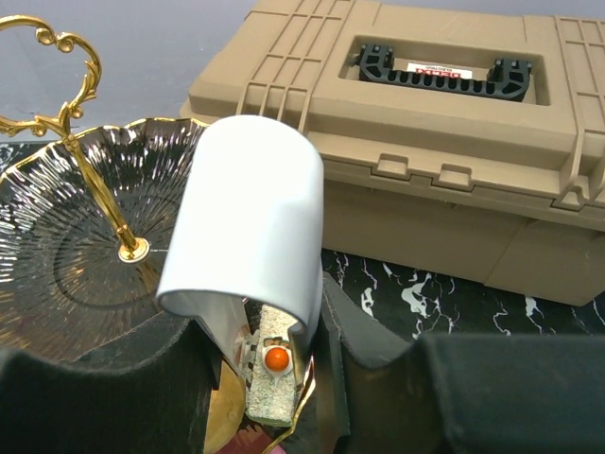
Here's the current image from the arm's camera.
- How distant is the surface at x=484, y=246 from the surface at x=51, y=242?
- Around 36.6 centimetres.
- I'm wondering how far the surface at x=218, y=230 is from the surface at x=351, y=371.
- Around 5.0 centimetres.
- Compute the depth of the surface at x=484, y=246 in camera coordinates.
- Around 40.5 centimetres.
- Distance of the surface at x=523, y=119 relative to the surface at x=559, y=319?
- Around 24.9 centimetres.
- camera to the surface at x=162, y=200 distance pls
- Around 22.5 centimetres.
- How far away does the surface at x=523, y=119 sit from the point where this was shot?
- Around 31.0 centimetres.
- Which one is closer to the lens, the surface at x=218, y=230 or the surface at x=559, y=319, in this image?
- The surface at x=218, y=230.
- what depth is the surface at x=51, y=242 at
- Around 20.3 centimetres.
